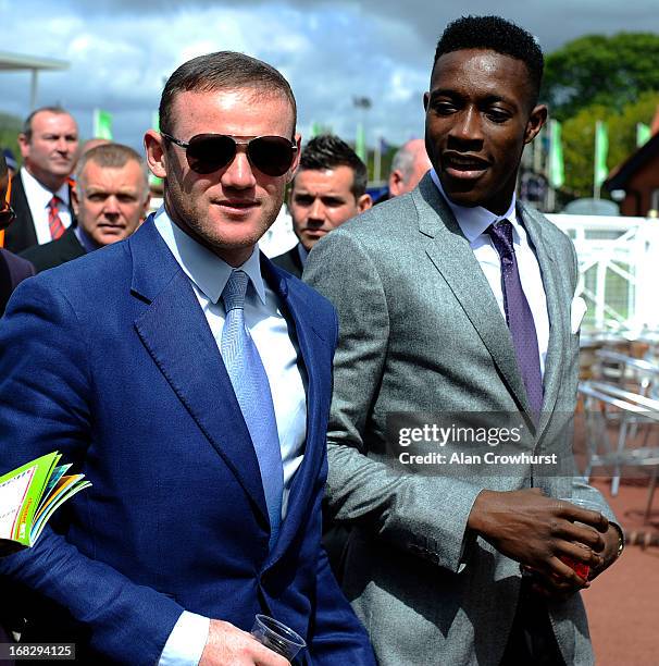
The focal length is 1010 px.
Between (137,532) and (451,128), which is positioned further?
(451,128)

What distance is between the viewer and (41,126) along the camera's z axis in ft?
28.2

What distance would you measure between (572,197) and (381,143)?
28.2 m

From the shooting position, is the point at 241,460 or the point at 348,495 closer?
the point at 241,460

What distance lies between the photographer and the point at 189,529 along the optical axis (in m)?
1.91

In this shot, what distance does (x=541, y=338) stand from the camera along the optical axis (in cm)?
257

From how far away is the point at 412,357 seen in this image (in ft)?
7.97

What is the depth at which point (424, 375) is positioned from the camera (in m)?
2.43

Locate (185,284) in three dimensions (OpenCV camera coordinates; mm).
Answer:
(-289, -97, 2027)

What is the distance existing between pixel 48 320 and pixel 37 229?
629cm

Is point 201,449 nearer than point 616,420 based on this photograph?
Yes

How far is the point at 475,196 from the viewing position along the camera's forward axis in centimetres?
258

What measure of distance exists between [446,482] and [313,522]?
37cm

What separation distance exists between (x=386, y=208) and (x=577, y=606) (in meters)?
1.12

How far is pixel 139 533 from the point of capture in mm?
1881

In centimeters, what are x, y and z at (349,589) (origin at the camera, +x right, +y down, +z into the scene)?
(5, 64, 254)

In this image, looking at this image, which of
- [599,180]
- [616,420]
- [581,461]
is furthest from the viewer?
[599,180]

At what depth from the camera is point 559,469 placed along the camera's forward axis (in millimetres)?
2570

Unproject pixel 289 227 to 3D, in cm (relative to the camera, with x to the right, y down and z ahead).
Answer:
(-35, -93, 902)

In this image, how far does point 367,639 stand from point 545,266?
3.53 feet

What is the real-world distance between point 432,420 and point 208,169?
0.82m

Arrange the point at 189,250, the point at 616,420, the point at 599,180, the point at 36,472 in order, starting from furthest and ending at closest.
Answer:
the point at 599,180, the point at 616,420, the point at 189,250, the point at 36,472

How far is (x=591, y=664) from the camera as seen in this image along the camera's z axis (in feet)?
8.49
